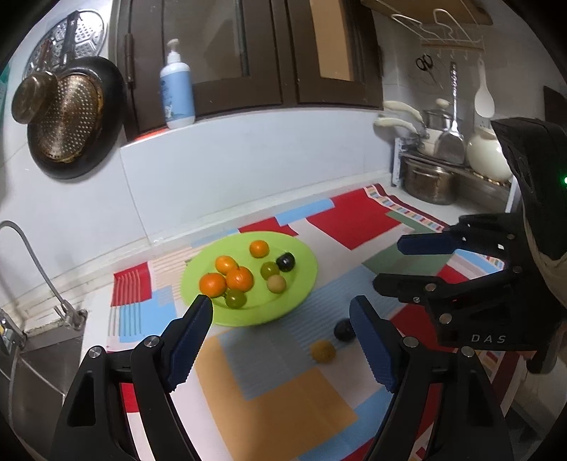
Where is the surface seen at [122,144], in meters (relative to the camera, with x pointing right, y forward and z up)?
(-0.293, 0.293, 0.177)

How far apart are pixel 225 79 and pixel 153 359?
50.0 centimetres

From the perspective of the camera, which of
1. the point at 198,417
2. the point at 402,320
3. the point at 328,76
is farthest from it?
the point at 328,76

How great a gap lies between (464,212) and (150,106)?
0.837 m

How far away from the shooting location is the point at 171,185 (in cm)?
36.4

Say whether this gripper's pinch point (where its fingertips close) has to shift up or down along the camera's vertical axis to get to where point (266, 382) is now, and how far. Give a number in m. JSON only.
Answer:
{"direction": "down", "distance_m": 0.118}

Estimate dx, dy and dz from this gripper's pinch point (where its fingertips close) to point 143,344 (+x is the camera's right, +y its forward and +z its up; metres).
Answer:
(-0.054, -0.064, -0.007)

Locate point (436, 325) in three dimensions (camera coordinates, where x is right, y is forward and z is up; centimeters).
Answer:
(7.6, 8.0, -4.1)

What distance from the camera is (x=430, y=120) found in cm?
44.4

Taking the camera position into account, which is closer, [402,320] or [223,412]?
[223,412]

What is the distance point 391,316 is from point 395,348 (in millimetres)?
219

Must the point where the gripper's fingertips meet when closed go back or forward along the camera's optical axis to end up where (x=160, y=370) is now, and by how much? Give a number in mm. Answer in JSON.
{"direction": "back", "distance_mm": 71}

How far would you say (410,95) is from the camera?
51.9 centimetres

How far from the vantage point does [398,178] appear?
61.2 centimetres

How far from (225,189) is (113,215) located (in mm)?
235

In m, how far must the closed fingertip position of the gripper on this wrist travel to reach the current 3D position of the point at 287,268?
0.206

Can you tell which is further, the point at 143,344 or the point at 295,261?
the point at 295,261

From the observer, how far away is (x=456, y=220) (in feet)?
1.426

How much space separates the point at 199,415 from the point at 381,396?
191 mm

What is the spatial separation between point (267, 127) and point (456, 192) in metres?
0.583

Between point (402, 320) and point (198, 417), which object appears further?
point (402, 320)

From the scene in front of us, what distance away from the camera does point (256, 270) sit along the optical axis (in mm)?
354

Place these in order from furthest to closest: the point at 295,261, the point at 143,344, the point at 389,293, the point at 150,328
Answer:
the point at 295,261 > the point at 150,328 > the point at 389,293 > the point at 143,344

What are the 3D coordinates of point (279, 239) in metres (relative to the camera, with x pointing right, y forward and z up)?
(-0.003, 0.401, 0.001)

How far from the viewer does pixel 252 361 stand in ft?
0.728

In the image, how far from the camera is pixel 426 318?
9.17 inches

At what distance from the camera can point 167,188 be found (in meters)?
0.362
